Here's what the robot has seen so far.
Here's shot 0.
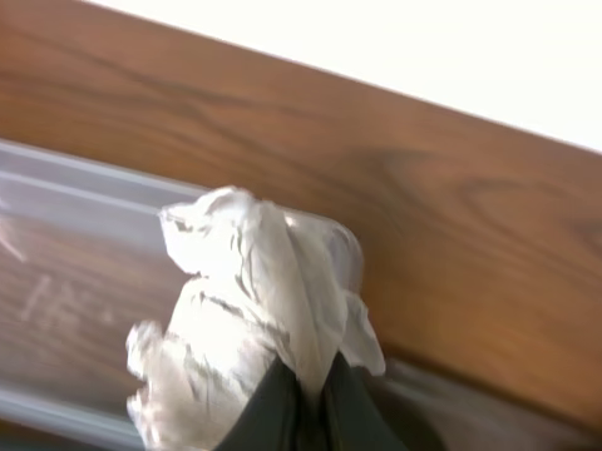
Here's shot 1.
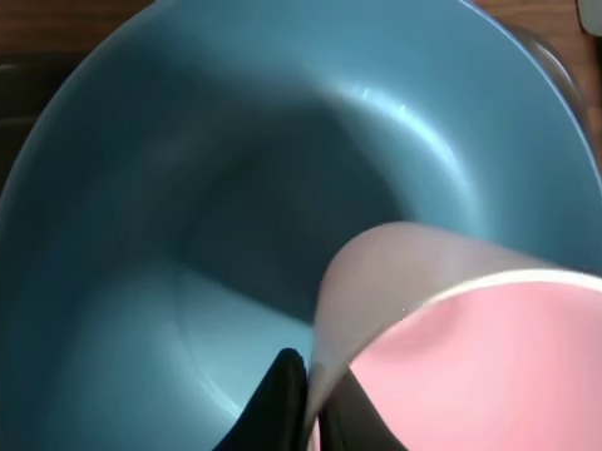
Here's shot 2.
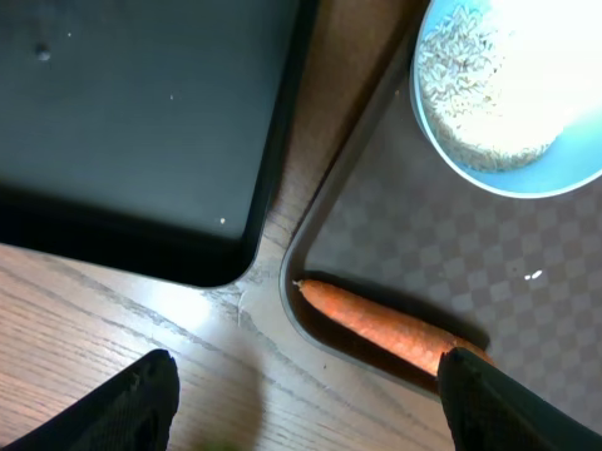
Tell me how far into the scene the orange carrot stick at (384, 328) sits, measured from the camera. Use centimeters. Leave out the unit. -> 23.5
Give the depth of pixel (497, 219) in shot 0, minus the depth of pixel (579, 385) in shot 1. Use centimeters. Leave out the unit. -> 25.8
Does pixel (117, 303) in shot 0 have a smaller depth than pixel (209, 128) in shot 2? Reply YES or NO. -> NO
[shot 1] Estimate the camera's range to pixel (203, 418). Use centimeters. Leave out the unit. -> 14.0
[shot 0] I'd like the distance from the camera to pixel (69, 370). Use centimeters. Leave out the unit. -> 27.6
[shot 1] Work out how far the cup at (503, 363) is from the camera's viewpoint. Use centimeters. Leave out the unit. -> 11.8
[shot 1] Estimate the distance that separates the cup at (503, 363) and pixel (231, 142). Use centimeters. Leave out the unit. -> 11.4
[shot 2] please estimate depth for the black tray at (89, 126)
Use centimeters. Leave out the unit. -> 22.1
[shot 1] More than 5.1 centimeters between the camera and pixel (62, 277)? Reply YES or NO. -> YES
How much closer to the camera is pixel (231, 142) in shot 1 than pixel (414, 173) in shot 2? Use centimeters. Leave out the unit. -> 8.8
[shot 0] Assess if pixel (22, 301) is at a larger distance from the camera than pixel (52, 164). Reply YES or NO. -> YES
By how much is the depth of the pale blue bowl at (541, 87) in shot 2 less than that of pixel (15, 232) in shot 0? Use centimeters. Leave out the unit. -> 10.6
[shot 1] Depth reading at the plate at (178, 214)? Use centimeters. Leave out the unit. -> 13.8
